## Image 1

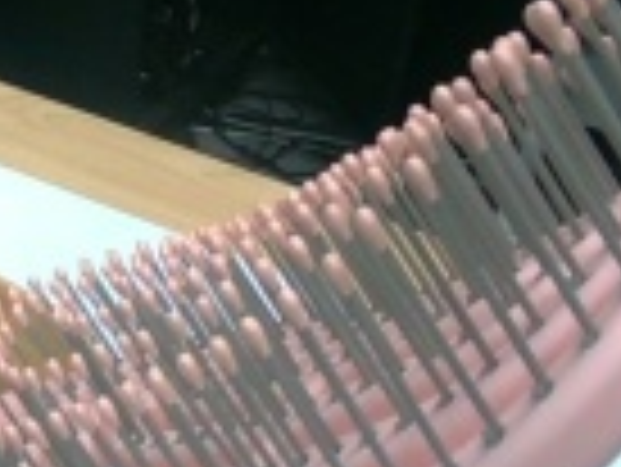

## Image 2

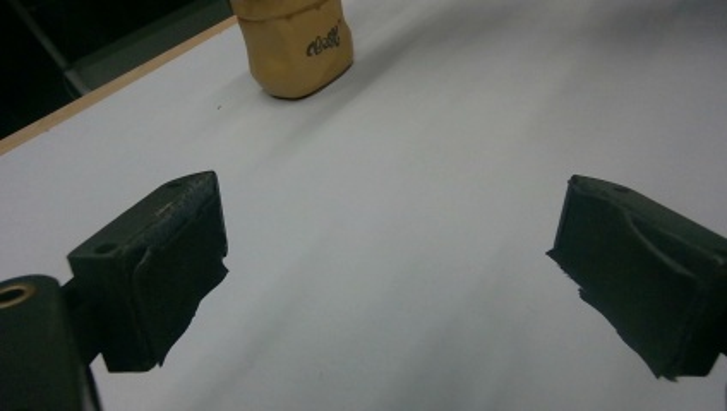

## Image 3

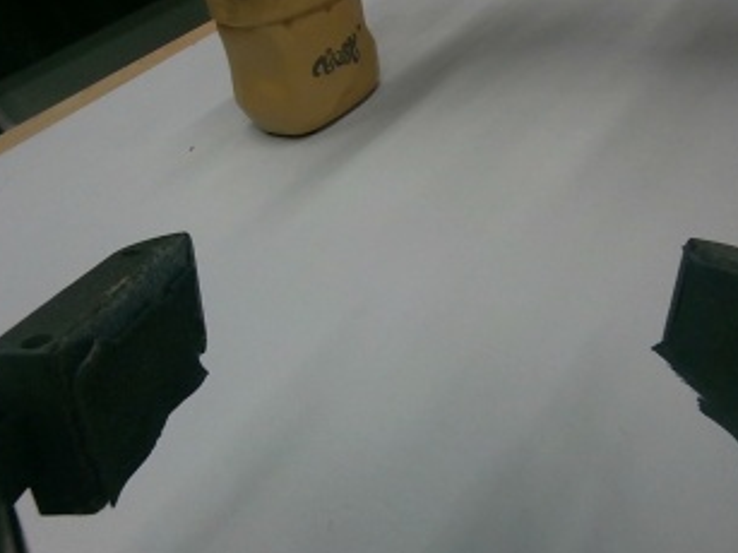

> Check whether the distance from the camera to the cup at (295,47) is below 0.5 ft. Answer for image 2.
no
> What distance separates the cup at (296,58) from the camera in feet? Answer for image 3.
0.8 ft
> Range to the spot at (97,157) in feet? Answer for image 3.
1.1 ft
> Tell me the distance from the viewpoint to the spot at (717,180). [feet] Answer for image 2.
0.5 ft
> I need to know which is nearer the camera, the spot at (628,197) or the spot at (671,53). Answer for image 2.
the spot at (628,197)
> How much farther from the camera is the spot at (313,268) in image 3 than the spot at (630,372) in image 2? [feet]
0.3 ft
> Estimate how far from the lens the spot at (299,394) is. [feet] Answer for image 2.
0.4 ft
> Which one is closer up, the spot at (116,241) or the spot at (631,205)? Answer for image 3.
the spot at (631,205)
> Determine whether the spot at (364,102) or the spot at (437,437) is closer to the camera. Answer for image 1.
the spot at (437,437)
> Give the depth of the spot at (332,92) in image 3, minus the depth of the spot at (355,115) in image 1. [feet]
-4.9 ft
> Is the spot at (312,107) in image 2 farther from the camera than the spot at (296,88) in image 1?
no
